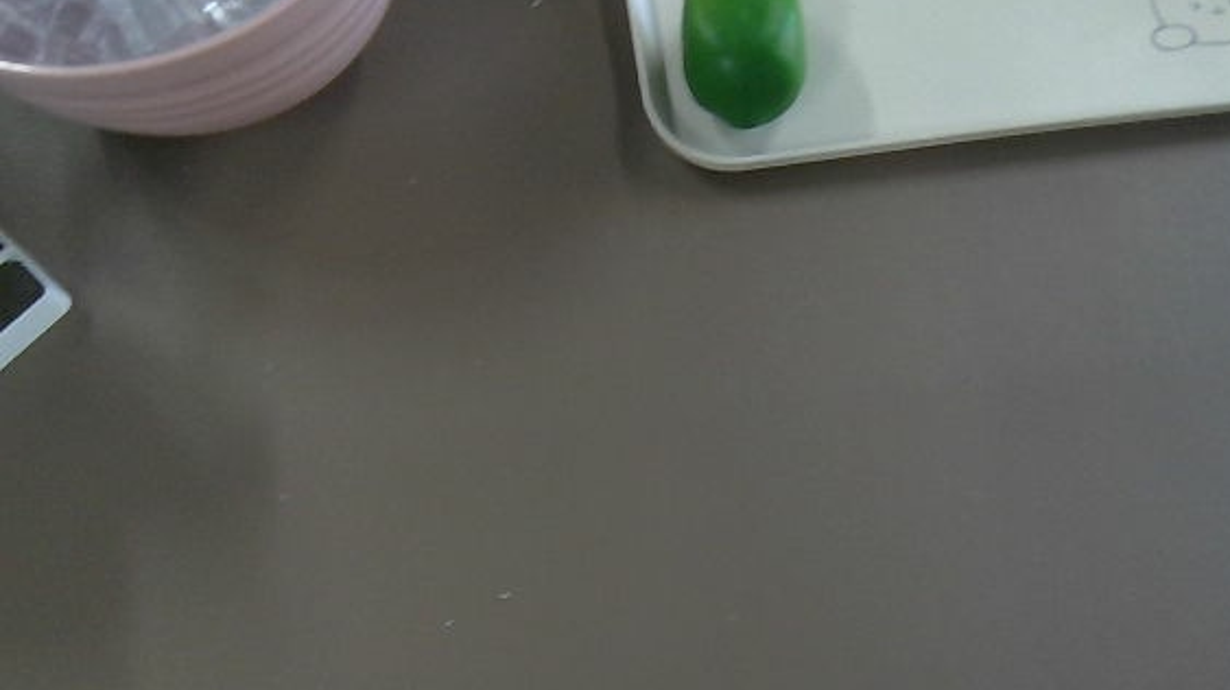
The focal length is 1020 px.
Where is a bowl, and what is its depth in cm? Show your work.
Position in the image: (258, 66)
Edge pixels: (55, 115), (386, 9)
Apparent size = sqrt((386 - 55)^2 + (115 - 9)^2) = 348 px
Real size ≈ 11.8 cm
Depth = focal length * real size / apparent size = 1020 * 11.8 / 348 = 34.6 cm
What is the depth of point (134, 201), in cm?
40.0
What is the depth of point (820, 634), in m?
0.37
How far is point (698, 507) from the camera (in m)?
0.38
